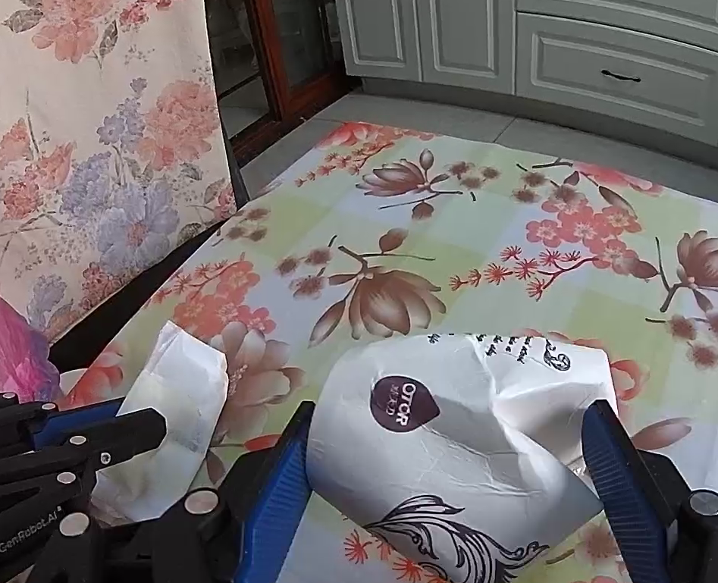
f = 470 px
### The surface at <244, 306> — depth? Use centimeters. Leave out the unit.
27.3

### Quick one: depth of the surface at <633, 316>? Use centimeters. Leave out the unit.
20.9

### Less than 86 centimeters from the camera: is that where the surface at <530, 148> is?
No

